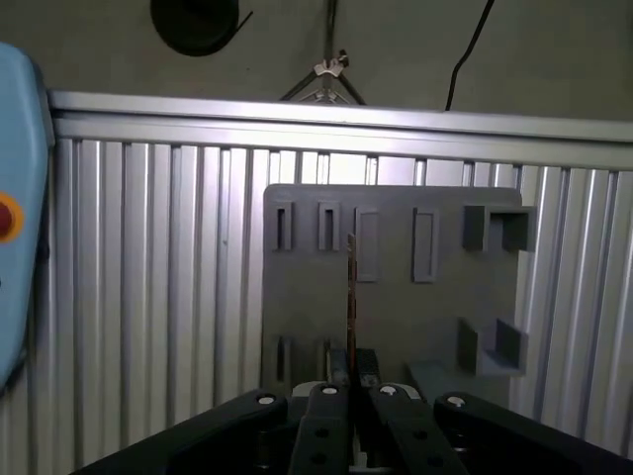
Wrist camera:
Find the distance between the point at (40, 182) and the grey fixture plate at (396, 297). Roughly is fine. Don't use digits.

Eleven inches

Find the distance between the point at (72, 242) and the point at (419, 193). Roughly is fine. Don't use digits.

Eleven inches

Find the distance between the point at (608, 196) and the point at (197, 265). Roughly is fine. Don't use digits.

Fourteen inches

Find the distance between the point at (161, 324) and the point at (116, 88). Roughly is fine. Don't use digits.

Forty inches

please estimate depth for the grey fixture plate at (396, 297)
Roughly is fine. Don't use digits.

Twelve inches

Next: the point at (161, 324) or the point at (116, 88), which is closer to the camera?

The point at (161, 324)

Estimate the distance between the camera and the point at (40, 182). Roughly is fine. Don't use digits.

Eleven inches

